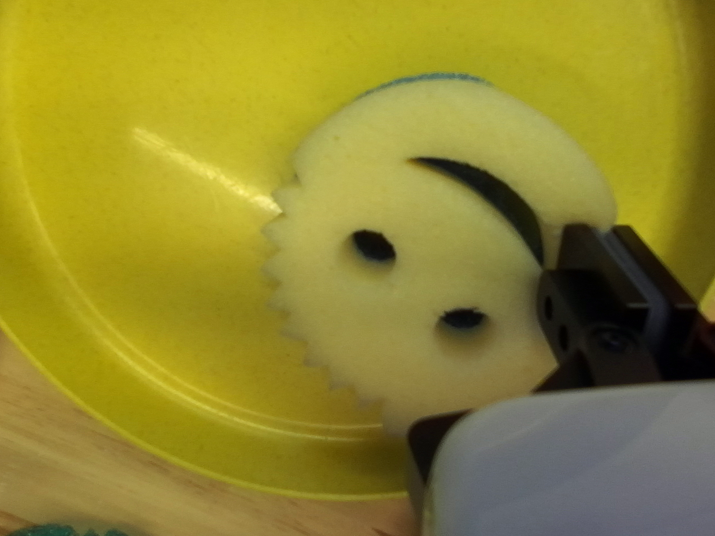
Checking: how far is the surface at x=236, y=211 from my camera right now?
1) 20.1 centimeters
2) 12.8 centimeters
1)
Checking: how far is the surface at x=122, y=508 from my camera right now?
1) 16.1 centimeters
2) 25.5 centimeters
2)
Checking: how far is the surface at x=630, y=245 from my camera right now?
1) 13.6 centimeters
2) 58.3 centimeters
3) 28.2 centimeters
1)
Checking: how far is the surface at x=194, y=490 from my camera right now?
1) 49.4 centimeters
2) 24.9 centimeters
2)
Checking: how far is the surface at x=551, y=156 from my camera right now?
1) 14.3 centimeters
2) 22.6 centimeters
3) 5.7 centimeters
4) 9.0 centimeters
1)
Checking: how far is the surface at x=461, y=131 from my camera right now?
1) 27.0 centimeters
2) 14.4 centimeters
2)
